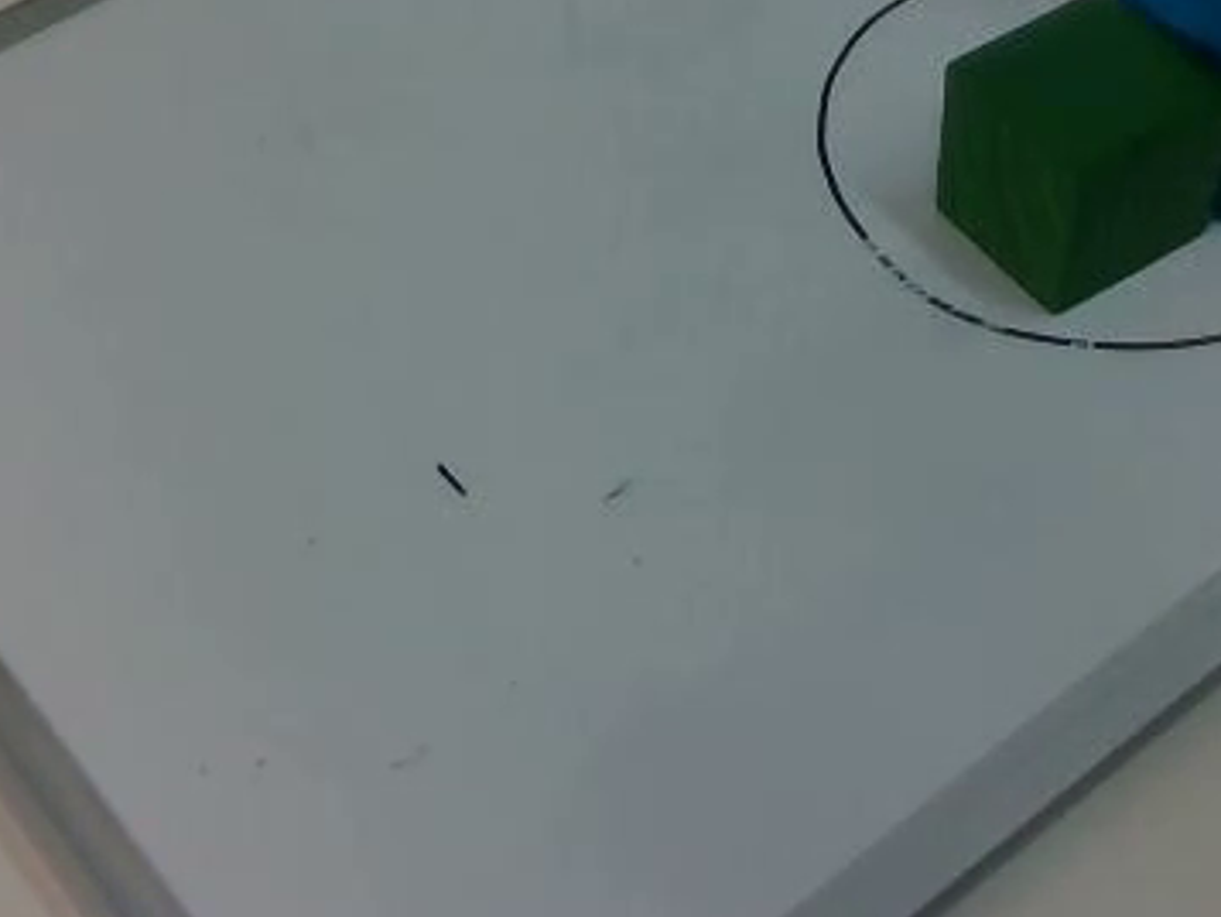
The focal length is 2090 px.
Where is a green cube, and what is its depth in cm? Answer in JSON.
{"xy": [1089, 124], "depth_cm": 49.3}
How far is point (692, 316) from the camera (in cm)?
53.3
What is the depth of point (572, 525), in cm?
49.1
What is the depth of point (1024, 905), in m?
0.423
